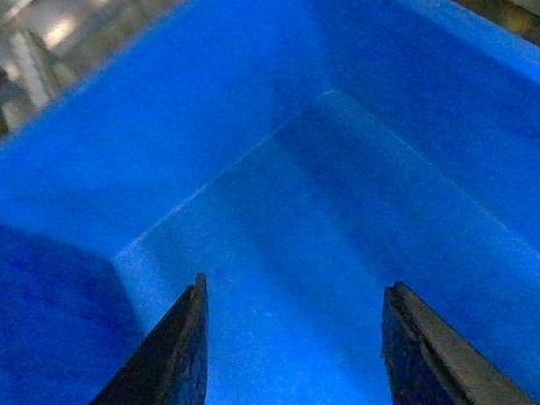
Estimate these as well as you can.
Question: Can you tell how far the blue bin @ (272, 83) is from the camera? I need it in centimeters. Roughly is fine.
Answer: about 42 centimeters

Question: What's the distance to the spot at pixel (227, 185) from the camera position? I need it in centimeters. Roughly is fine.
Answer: about 46 centimeters

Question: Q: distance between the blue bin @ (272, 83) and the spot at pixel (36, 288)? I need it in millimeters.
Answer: about 265 millimeters

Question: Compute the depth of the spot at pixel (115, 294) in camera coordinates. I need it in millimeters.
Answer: about 442 millimeters

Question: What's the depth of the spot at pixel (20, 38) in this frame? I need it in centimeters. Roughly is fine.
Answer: about 79 centimeters

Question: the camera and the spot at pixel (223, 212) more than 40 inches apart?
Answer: no

